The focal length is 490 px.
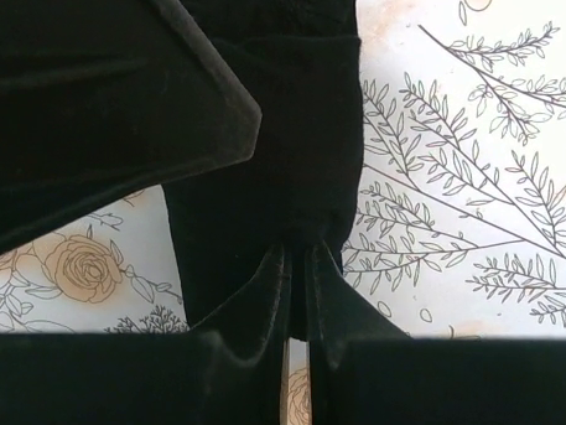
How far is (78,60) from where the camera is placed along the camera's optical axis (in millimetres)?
69

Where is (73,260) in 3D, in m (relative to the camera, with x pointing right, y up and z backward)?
(-0.077, -0.018, -0.183)

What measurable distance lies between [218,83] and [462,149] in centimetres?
10.1

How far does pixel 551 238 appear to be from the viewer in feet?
0.546

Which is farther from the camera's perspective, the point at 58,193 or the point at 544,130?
the point at 544,130

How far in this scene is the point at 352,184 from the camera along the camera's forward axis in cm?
16.2

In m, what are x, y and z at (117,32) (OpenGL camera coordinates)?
(-0.024, 0.027, -0.071)

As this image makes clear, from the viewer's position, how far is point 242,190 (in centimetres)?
15.1

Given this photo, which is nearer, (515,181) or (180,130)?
(180,130)

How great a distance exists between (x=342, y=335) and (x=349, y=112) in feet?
0.302

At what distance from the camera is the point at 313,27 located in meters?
0.146

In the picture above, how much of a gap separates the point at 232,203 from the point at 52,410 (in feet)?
0.395

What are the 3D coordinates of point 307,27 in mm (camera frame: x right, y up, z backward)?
(8, 56, -145)

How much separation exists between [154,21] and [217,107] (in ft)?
0.073

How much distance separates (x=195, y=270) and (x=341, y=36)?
8.7 centimetres

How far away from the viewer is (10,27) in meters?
0.062

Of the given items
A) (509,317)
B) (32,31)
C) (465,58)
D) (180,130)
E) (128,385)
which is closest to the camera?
(128,385)

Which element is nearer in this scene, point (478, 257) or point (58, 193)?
point (58, 193)

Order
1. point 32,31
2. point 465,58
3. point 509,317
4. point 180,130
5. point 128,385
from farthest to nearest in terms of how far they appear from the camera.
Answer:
point 509,317, point 465,58, point 180,130, point 32,31, point 128,385

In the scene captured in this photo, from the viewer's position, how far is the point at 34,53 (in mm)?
65

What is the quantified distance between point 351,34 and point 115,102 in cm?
9.5

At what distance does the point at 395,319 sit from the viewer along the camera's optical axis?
18.0 cm

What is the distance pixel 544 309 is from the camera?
0.175 m
